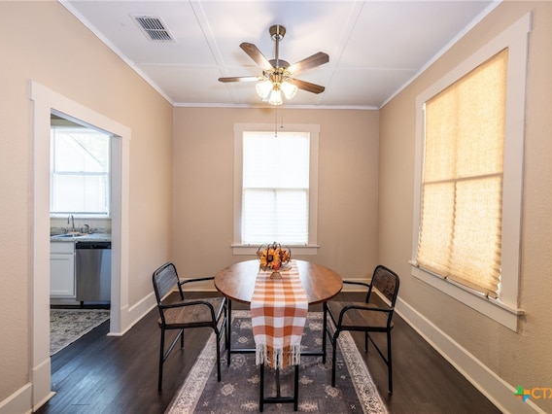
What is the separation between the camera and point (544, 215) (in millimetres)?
1425

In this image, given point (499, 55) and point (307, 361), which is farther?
point (307, 361)

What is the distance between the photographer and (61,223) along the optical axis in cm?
378

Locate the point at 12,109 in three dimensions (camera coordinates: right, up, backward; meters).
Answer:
(-1.54, 0.57, -1.58)

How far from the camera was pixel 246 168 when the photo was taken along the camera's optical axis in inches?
154

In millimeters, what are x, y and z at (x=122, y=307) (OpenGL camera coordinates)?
(-1551, -1024, -2703)

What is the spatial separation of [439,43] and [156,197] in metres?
3.49

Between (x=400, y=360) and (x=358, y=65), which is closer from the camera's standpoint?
(x=400, y=360)

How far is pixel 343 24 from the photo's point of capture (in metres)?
2.06

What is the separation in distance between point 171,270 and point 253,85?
234 centimetres

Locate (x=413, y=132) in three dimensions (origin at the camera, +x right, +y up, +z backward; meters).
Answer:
(1.56, 0.84, -2.88)

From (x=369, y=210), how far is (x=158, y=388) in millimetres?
3258

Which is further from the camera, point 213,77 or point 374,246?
point 374,246

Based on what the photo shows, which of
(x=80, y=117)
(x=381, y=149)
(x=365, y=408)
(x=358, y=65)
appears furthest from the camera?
(x=381, y=149)

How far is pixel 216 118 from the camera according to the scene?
390cm

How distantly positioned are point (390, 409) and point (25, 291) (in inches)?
96.5

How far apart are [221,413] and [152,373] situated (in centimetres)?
74

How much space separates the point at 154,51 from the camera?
2.55m

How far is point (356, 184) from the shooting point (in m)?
3.88

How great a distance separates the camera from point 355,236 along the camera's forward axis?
12.8 feet

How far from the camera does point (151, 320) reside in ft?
9.73

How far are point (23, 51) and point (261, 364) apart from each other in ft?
7.92

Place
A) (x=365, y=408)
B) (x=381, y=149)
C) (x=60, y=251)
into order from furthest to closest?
(x=381, y=149)
(x=60, y=251)
(x=365, y=408)
